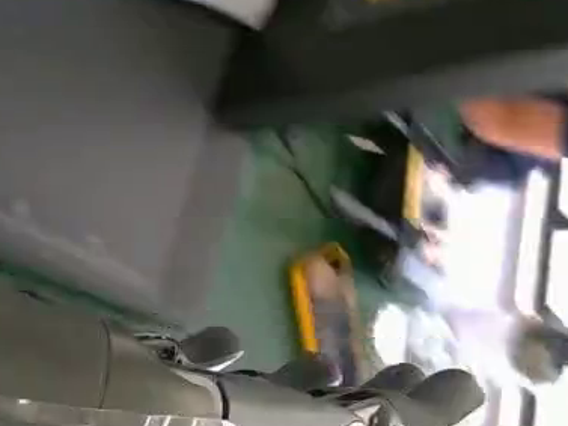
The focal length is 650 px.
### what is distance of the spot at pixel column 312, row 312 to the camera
62.8 cm, roughly.

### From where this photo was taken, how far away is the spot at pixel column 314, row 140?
I'd estimate 66.3 cm.

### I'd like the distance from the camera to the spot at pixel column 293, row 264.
It's about 62.2 cm away.

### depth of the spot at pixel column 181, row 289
It's 46.4 cm away.

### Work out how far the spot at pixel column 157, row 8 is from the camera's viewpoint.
Depth: 46.3 cm.

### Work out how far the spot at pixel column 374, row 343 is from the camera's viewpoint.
About 70.2 cm from the camera.

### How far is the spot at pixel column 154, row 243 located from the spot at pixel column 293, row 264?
It comes to 20.2 cm.

